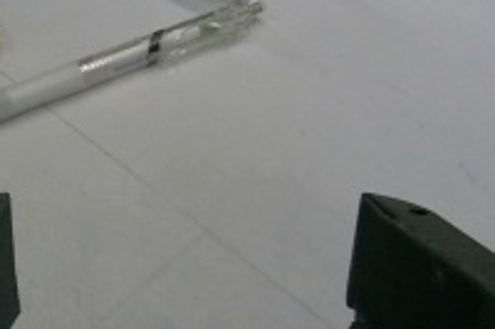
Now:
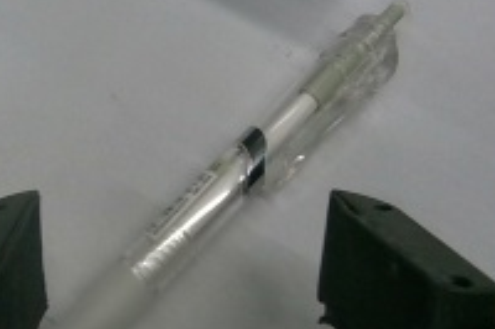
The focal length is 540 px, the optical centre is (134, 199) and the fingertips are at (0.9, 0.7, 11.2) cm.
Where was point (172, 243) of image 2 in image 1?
[101, 63]
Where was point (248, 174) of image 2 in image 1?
[149, 47]
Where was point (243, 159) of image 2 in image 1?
[149, 38]
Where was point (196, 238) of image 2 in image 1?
[116, 68]
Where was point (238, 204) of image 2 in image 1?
[142, 63]
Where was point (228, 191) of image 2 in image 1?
[136, 50]
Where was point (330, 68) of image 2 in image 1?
[212, 16]
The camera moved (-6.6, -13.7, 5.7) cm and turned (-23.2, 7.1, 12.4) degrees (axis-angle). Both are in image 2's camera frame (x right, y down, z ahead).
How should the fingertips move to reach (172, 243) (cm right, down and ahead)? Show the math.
Match in image 1: (101, 63)
Lens distortion: small
Corrected for the turn = (101, 63) rotated by (23.2, -7.1, -12.4) degrees = (-45, -195)
Parallax in y = -195 − 243 = -438 px
Pixels from centre = -195 − 199 = -394 px
Depth = (focal length × move down − pixels from centre × move ahead) / parallax = (540 × (-13.7) − (-394) × 5.7) / (-438) = (-7398 − (-2245.8)) / (-438) = -5152.2 / (-438) = 11.8 cm
Right of the camera = (x − centre x) × depth / focal length = (172 − 134) × 11.8 / 540 = 0.8 cm
Down from the camera = (y − centre y) × depth / focal length = (243 − 199) × 11.8 / 540 = 1.0 cm
From the fingertips = (right, down, depth) − fingertips = (0.8, 1.0, 11.8) − (0.9, 0.7, 11.2) = (-0.1, 0.3, 0.6) cm
If I closed now, would that point be between the fingertips? yes
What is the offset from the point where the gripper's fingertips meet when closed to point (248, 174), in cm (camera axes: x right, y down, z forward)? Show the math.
Match in image 1: (149, 47)
Lens distortion: small
Corrected for the turn = (149, 47) rotated by (23.2, -7.1, -12.4) degrees = (8, -230)
Parallax in y = -230 − 174 = -404 px
Pixels from centre = -230 − 199 = -429 px
Depth = (focal length × move down − pixels from centre × move ahead) / parallax = (540 × (-13.7) − (-429) × 5.7) / (-404) = (-7398 − (-2445.3)) / (-404) = -4952.7 / (-404) = 12.3 cm
Right of the camera = (x − centre x) × depth / focal length = (248 − 134) × 12.3 / 540 = 2.6 cm
Down from the camera = (y − centre y) × depth / focal length = (174 − 199) × 12.3 / 540 = -0.6 cm
From the fingertips = (right, down, depth) − fingertips = (2.6, -0.6, 12.3) − (0.9, 0.7, 11.2) = (1.7, -1.3, 1.1) cm
If I closed now, would that point be between the fingertips? maybe
